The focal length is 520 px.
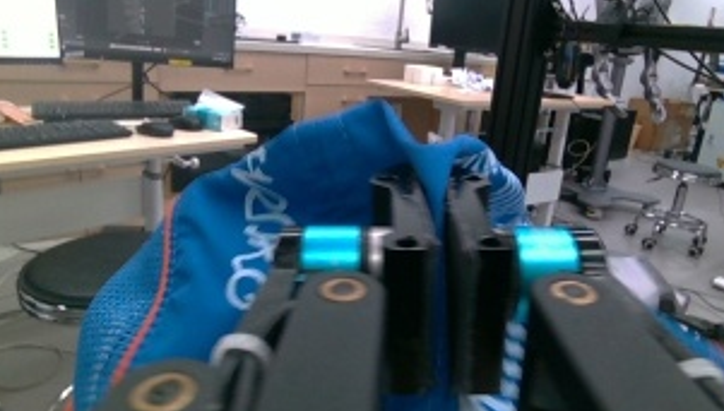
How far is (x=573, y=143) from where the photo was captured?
3384mm

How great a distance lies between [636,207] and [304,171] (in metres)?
3.511

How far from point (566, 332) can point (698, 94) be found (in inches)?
234.73

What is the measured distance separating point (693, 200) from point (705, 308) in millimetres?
1864

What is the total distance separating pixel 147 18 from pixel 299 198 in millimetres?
1557

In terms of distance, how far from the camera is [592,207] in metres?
3.145

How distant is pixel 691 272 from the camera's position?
2.395 metres

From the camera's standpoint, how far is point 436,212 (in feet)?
0.357

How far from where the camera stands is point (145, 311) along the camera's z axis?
0.449ft

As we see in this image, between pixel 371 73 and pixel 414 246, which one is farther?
pixel 371 73

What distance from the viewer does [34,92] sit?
195.1 centimetres

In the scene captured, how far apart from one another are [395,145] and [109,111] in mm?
1522

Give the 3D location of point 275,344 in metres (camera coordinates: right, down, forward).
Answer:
(-0.012, 0.019, 0.073)

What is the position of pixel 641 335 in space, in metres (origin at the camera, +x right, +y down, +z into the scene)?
(0.034, 0.016, 0.064)

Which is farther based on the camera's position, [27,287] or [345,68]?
[345,68]

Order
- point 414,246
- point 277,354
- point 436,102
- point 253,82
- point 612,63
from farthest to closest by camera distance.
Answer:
point 612,63 > point 253,82 > point 436,102 > point 414,246 > point 277,354

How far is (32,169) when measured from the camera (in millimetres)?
1058

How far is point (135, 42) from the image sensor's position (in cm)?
149.1

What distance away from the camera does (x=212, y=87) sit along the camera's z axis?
234.5 cm

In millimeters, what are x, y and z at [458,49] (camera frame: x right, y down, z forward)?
(518, -842, 2766)

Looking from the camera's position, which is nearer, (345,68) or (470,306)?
(470,306)

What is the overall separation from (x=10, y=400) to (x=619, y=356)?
1632mm

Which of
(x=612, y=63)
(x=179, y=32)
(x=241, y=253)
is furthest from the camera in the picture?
(x=612, y=63)
